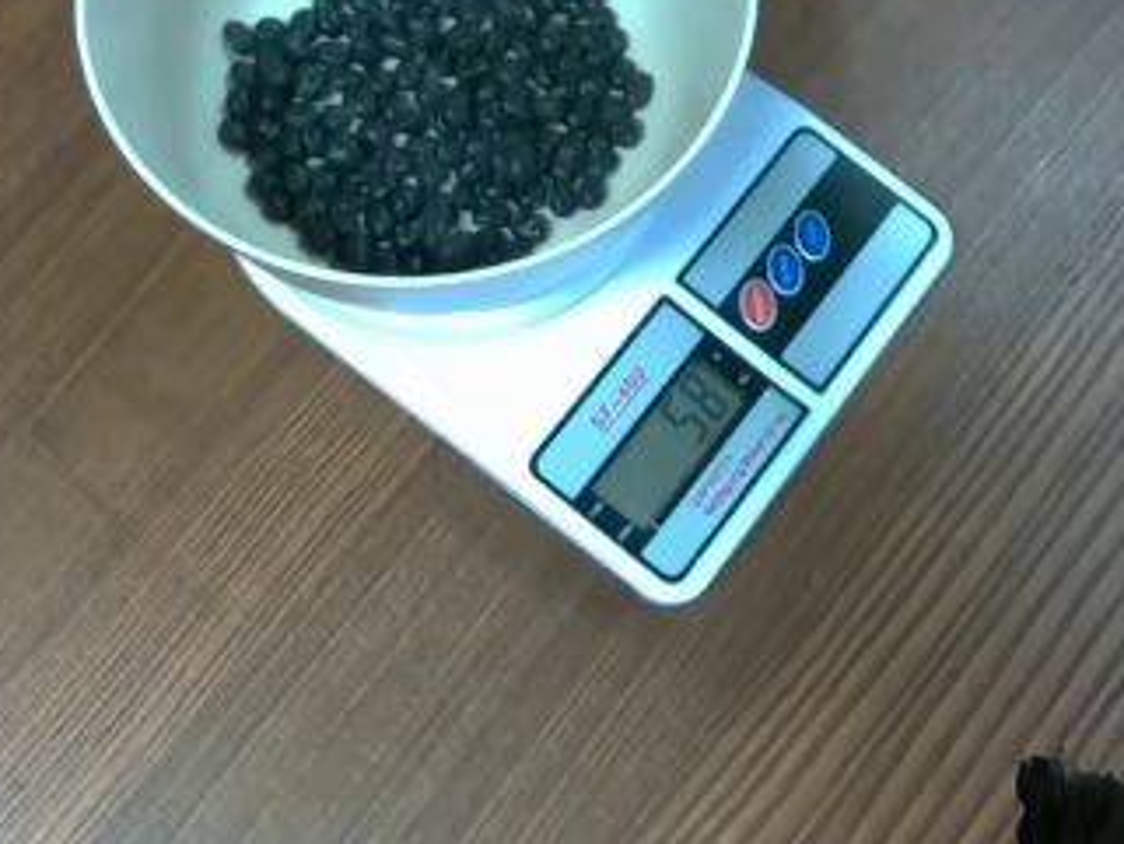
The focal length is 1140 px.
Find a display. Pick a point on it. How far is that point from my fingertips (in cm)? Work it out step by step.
Where the fingertips would meet: at (501, 822), depth ≈ 9.5 cm
Display: at (698, 411), depth ≈ 33.5 cm
Ahead = object depth − fingertip depth = 33.5 − 9.5 = 24.0 cm
Right of the fingertips ≈ 5.6 cm
Down from the fingertips ≈ -3.6 cm
Total distance = √(ahead² + right² + down²) = √(24.0² + 5.6² + (-3.6)²) = 24.9 cm
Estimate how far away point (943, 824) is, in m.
0.323
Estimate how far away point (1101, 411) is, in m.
0.354
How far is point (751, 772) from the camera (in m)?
0.327
